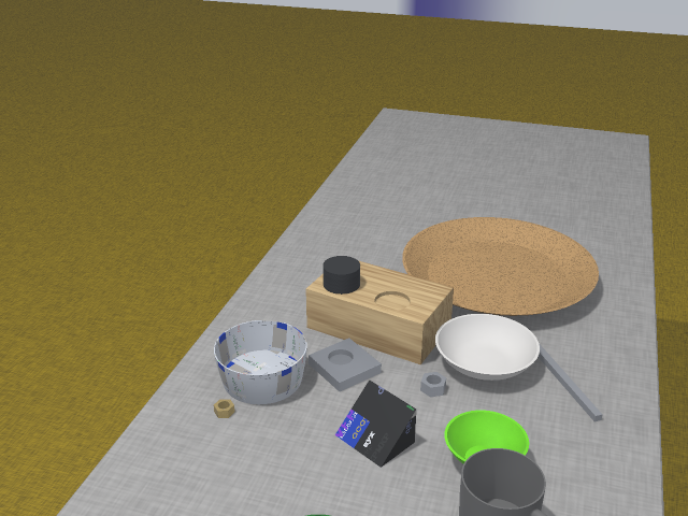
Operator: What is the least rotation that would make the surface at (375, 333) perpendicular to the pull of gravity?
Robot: 90 deg
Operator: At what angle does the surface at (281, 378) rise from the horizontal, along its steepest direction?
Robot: 83 deg
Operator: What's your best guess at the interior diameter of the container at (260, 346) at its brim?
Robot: 4.0 inches
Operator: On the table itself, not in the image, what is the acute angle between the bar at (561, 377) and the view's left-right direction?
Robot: 72 deg
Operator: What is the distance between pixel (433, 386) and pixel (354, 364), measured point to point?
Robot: 3.7 inches
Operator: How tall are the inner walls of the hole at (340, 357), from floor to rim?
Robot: 0.3 inches
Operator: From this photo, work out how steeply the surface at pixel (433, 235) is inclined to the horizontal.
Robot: 36 deg
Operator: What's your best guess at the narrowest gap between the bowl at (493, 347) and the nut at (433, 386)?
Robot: 0.6 inches
